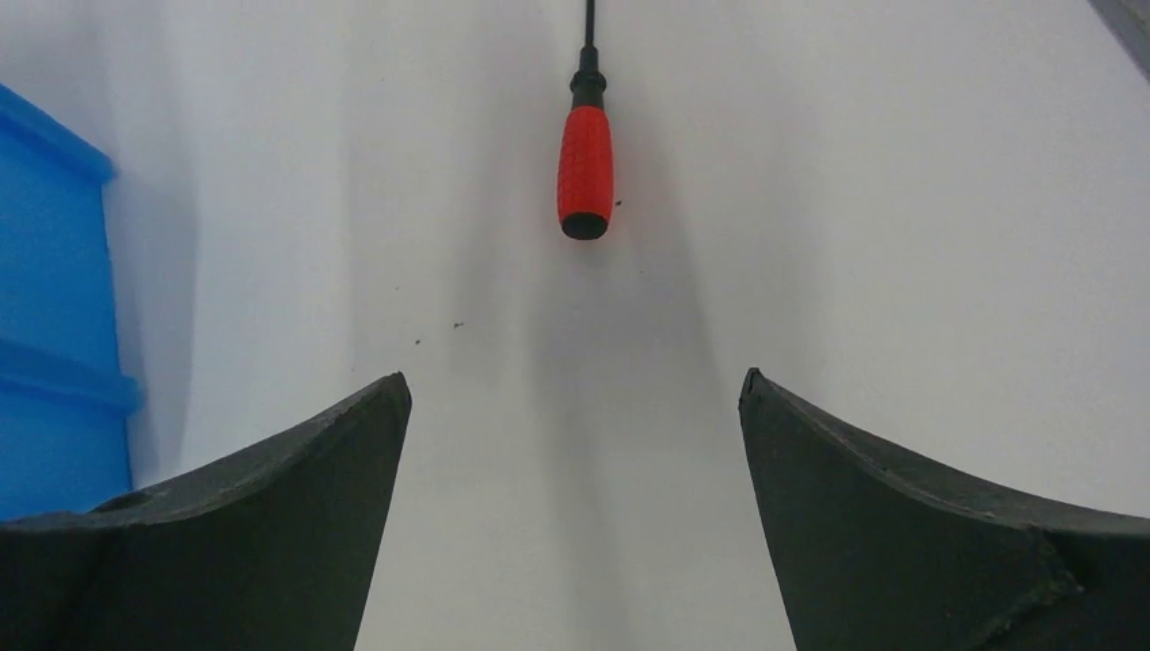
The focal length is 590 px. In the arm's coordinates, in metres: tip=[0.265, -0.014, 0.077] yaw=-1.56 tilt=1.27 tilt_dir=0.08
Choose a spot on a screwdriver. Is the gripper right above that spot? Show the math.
Screwdriver: pixel (585, 163)
Spot straight below the gripper: (613, 440)
Gap right in the image ~ -0.006 m
Gap up in the image ~ 0.104 m
Image right, in the arm's axes = (cos(yaw), sin(yaw)) = (cos(-1.56), sin(-1.56)) = (0.011, -1.000)
Image up, in the arm's axes = (-sin(yaw), cos(yaw)) = (1.000, 0.011)
Move = gap right * image right + gap up * image up = -0.006 * (0.011, -1.000) + 0.104 * (1.000, 0.011) = (0.104, 0.007) m
Goal = tip + move = (0.265, -0.014) + (0.104, 0.007) = (0.369, -0.007) m
Distance to move = sqrt(0.104**2 + 0.007**2) = 0.104 m
Lined up (within 0.02 m)? 0.104 >= 0.02, so no
